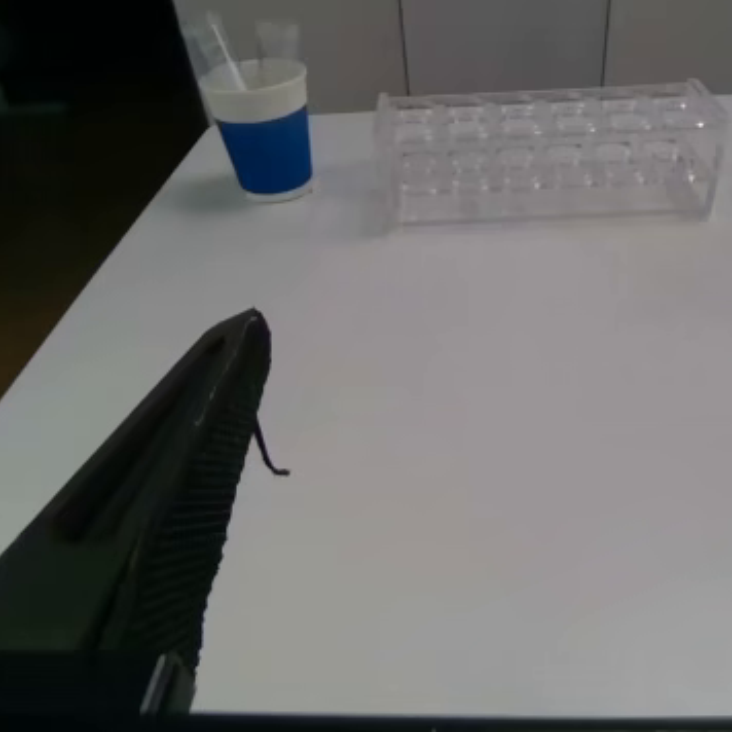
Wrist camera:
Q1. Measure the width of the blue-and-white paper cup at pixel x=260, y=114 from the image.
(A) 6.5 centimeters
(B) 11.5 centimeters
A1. A

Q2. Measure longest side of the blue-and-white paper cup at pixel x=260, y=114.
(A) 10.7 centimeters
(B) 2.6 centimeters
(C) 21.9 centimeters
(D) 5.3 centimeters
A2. A

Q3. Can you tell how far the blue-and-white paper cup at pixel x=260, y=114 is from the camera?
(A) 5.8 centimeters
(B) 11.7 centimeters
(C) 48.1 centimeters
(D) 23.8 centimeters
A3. C

